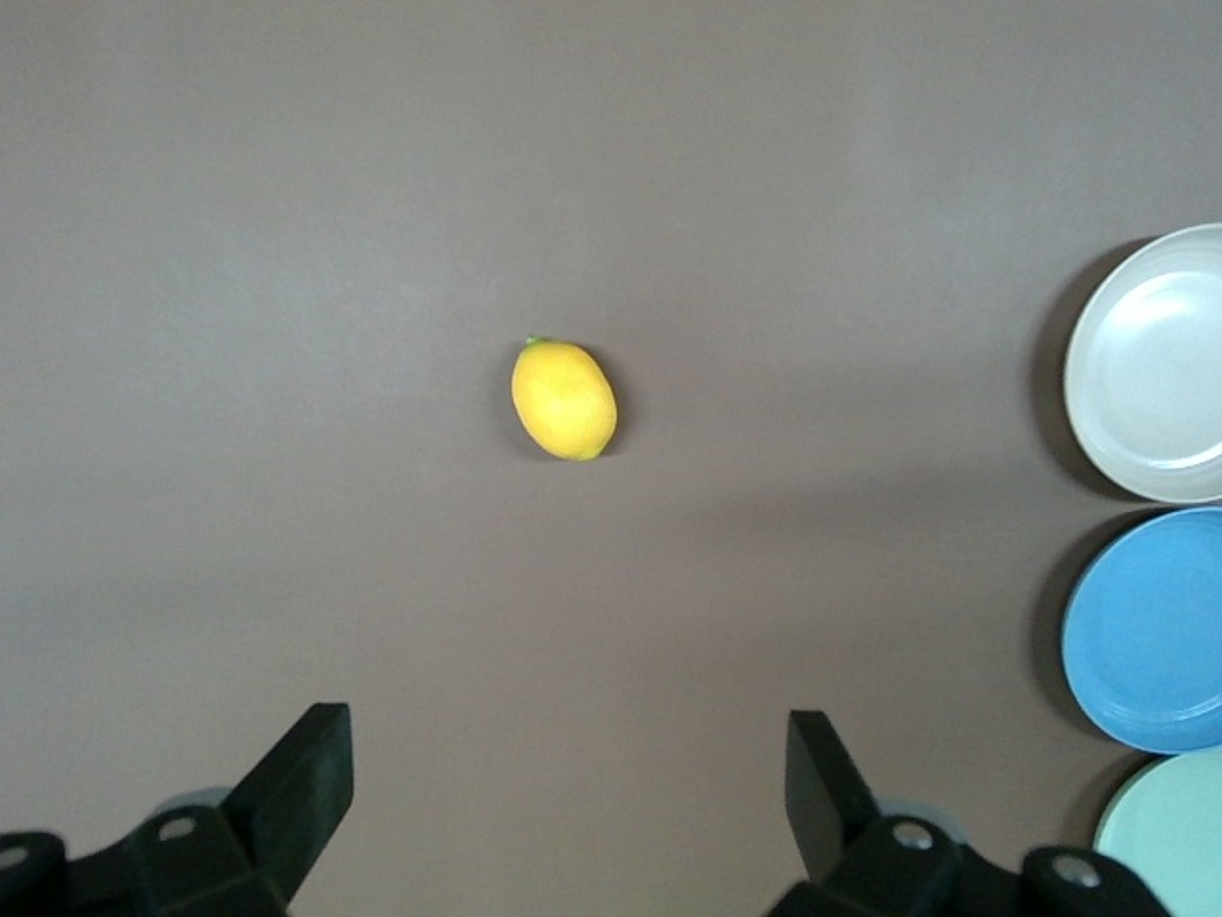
The z-distance from the camera to the blue plate @ (x=1142, y=621) is 58 centimetres.
A gripper closing on the lemon needs an opening of about 7 centimetres.
A straight line from the blue plate @ (x=1142, y=621) to the lemon @ (x=562, y=390) would be 50 centimetres long.
